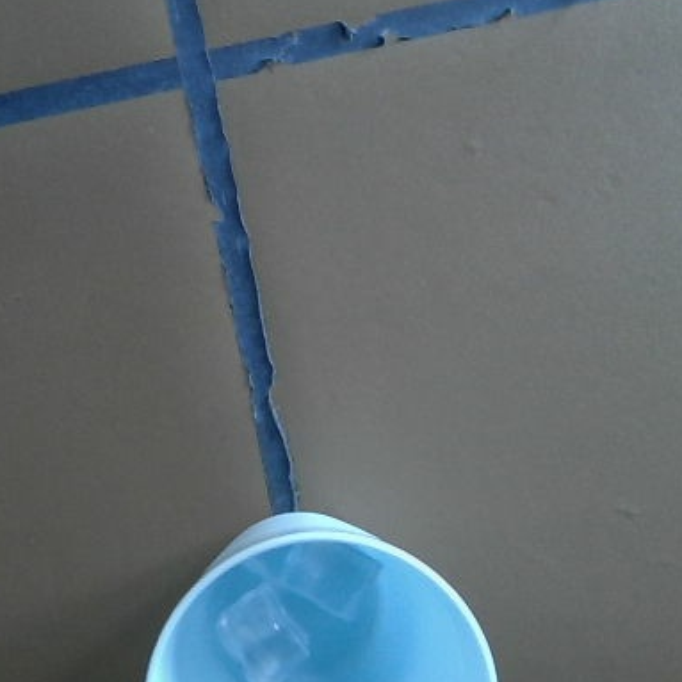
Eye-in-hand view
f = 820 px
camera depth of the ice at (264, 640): 10 inches
